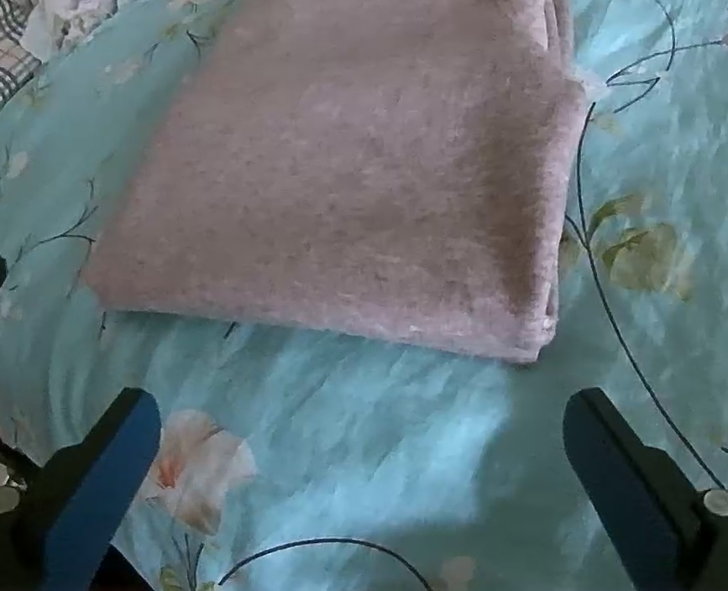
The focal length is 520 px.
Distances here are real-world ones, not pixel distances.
What's the spatial distance between the spot at pixel (262, 14) and the spot at pixel (91, 101)?
Answer: 226 mm
What depth does the camera see the pink garment at (366, 149) at?
Answer: 214 mm
